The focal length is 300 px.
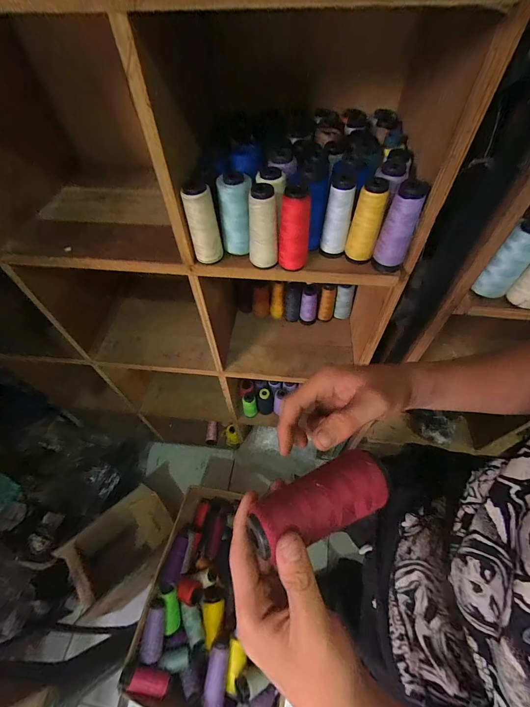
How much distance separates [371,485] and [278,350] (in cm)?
54.9

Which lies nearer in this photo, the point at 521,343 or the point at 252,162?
the point at 252,162

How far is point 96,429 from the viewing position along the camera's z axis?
1188 mm

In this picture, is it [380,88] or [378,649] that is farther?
[380,88]

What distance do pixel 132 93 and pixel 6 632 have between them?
126.2 centimetres

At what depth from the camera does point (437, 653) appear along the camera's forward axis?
271mm

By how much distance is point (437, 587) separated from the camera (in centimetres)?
28.7

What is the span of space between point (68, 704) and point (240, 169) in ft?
3.353

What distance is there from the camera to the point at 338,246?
454 mm

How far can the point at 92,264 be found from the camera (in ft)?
1.578

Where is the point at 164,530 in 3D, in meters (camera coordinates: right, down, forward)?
(-0.309, 0.545, 0.909)

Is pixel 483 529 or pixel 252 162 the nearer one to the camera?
pixel 483 529

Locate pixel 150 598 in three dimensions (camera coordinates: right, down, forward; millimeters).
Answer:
(-288, 618, 746)

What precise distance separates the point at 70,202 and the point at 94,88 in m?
0.194

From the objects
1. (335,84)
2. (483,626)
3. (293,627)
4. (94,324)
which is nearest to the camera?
(293,627)

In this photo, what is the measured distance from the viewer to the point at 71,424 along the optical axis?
114.3 centimetres

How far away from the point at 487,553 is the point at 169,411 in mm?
956

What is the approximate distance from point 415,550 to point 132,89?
557mm

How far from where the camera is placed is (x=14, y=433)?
1.076m

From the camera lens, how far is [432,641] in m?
0.277

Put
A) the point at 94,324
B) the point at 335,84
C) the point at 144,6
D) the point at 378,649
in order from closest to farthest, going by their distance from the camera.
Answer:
the point at 144,6, the point at 378,649, the point at 335,84, the point at 94,324

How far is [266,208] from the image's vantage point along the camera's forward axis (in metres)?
0.375

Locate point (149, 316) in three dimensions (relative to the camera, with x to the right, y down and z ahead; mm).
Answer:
(-326, -103, 835)
